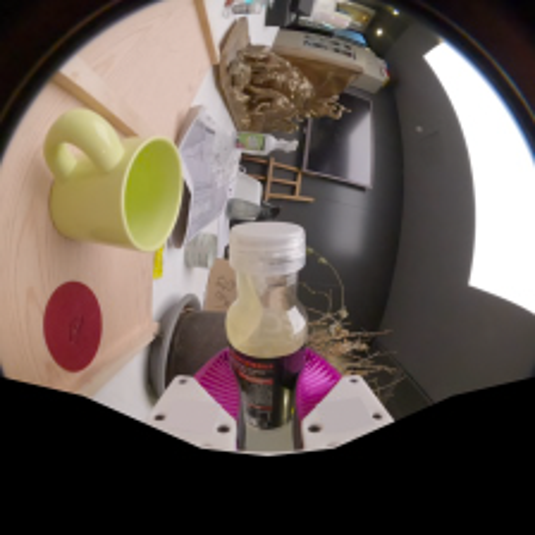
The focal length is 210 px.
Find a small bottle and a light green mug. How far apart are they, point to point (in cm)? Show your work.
Small bottle: at (266, 326), depth ≈ 9.7 cm
Light green mug: at (118, 192), depth ≈ 7.9 cm
Gap in the image plane ≈ 9.9 cm
Depth gap = 9.7 - 7.9 = 1.8 cm
Straight-line distance = √(gap in the image plane² + depth gap²) = √(9.9² + 1.8²) = 10.1 cm
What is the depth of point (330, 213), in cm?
236.9
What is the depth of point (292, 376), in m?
0.11
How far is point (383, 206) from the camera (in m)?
2.38
